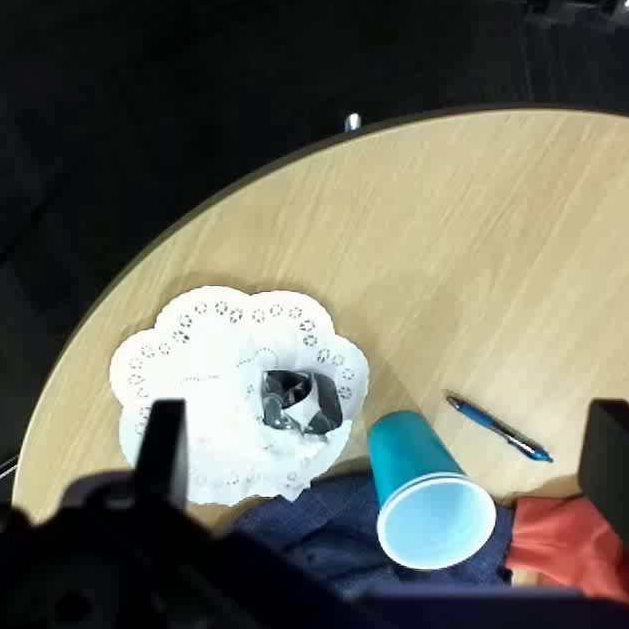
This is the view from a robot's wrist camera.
Does hugging the left side of the frame give less or more clearance from the blue cup than hugging the right side?
Answer: more
In a horizontally flipped, selfie-style version of this photo, is the blue cup on the left or right?
Answer: left
